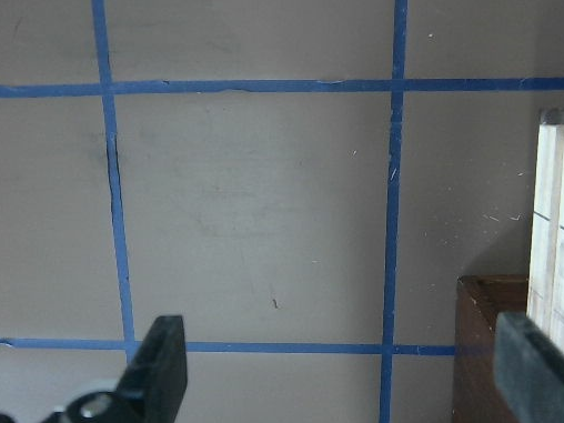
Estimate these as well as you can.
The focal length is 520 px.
Quick one: depth of the spot at pixel [504, 151], in mm? Return JSON.
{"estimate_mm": 418}
How far does the camera sit from the spot at pixel [69, 215], in mm? Return JSON.
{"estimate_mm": 463}
I want to know how far the spot at pixel [201, 29] is from the camera. (Unit: mm) Return JSON.
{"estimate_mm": 412}
which is nearer, the spot at pixel [490, 382] or the spot at pixel [172, 311]
Return JSON.
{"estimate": "spot at pixel [490, 382]"}
If you measured straight from the spot at pixel [69, 215] to the spot at pixel [504, 151] with a ruler, what would you get, in mm? Return JSON.
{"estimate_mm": 375}
What's the z-distance of the spot at pixel [349, 8] from the camera, in mm? Return JSON.
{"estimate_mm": 399}
What is the distance between the camera and the spot at pixel [128, 41], in mm? Return JSON.
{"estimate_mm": 419}
